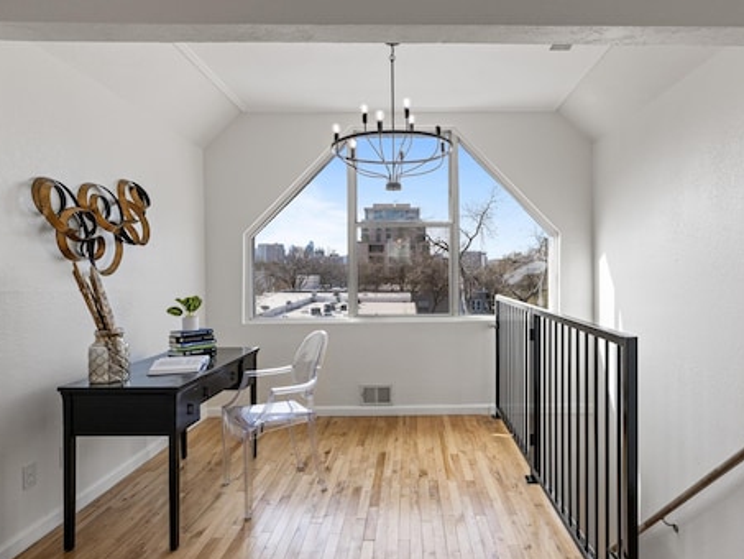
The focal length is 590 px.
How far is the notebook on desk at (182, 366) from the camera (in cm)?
321.5
